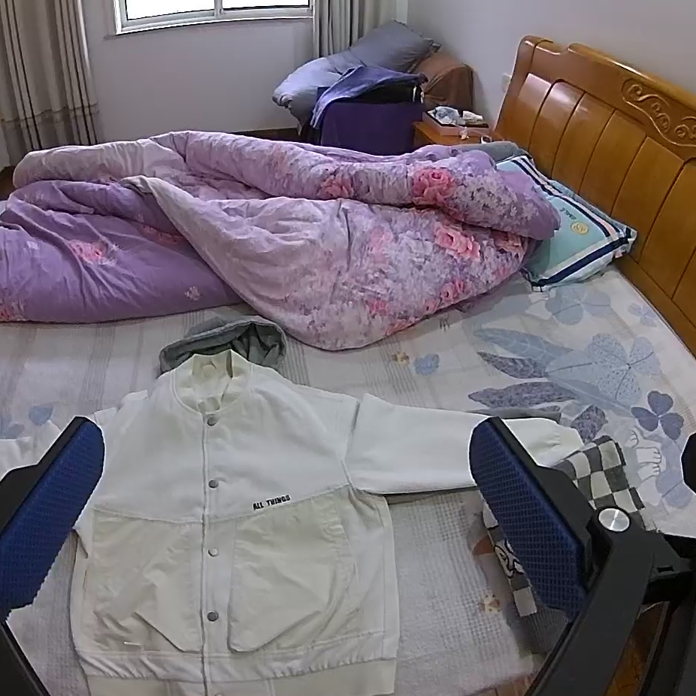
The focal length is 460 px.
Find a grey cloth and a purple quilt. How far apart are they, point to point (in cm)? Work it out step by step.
Grey cloth: at (255, 338), depth ≈ 98.1 cm
Purple quilt: at (346, 246), depth ≈ 104.2 cm
Gap across the image ≈ 28.6 cm
Depth gap = 104.2 - 98.1 = 6.1 cm
Total distance = √(gap across the image² + depth gap²) = √(28.6² + 6.1²) = 29.2 cm
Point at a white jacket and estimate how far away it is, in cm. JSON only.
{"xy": [234, 569], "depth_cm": 58.5}
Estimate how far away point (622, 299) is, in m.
1.094
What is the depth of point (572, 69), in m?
1.384
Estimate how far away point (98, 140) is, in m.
3.257
